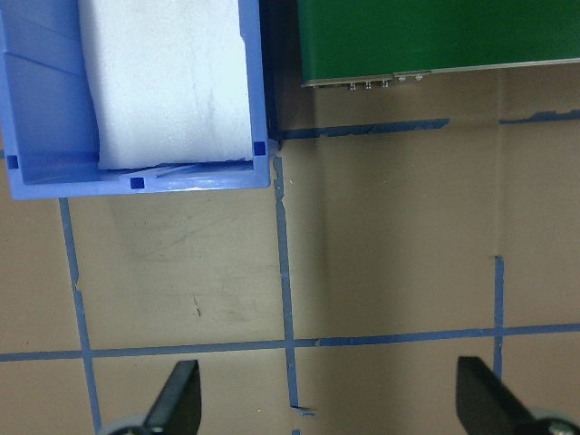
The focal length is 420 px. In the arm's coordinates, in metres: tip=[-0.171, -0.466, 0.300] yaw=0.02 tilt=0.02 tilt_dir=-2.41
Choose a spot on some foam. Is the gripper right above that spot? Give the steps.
Foam: at (166, 59)
Where the gripper would land: (309, 235)
Gap right in the picture ≈ -0.137 m
Gap up in the picture ≈ 0.183 m
Picture right, in the arm's axes = (cos(yaw), sin(yaw)) = (cos(0.02), sin(0.02)) = (1.000, 0.020)
Picture up, in the arm's axes = (-sin(yaw), cos(yaw)) = (-0.020, 1.000)
Move = gap right × picture right + gap up × picture up = -0.137 × (1.000, 0.020) + 0.183 × (-0.020, 1.000) = (-0.141, 0.180) m
Target = tip + move = (-0.171, -0.466) + (-0.141, 0.180) = (-0.312, -0.286) m
Length of the move = √((-0.141)² + 0.180²) = 0.229 m
Lined up (within 0.02 m)? 0.229 ≥ 0.02, so no
